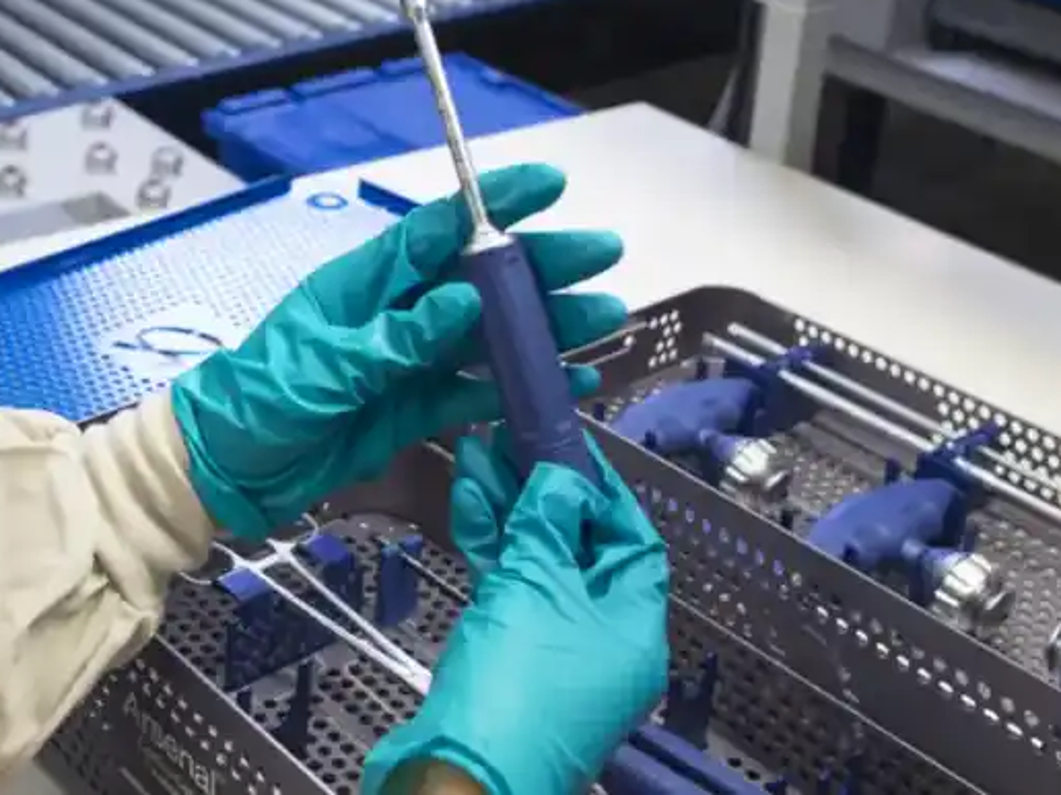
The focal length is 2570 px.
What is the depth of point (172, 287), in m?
1.54
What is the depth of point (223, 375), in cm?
115.1
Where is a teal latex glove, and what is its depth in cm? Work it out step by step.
Location: (371, 359)
Edge pixels: (190, 478), (614, 235)
Size in the image = √((614 - 190)² + (478 - 235)²) = 489 px
Physical size ≈ 21.9 cm
Depth = focal length · physical size / size in the image = 2570 · 21.9 / 489 = 115.1 cm
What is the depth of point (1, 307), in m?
1.51
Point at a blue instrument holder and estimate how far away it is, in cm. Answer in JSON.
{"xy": [40, 338], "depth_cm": 147.6}
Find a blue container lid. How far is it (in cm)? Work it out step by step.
Location: (369, 116)
Edge pixels: (213, 136), (571, 104)
Size in the image = √((571 - 213)² + (136 - 104)²) = 359 px
Physical size ≈ 26.1 cm
Depth = focal length · physical size / size in the image = 2570 · 26.1 / 359 = 186.8 cm
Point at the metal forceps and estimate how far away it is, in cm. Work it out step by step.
Location: (363, 627)
Edge pixels: (213, 542), (429, 684)
Size in the image = √((429 - 213)² + (684 - 542)²) = 258 px
Physical size ≈ 12.0 cm
Depth = focal length · physical size / size in the image = 2570 · 12.0 / 258 = 119.5 cm
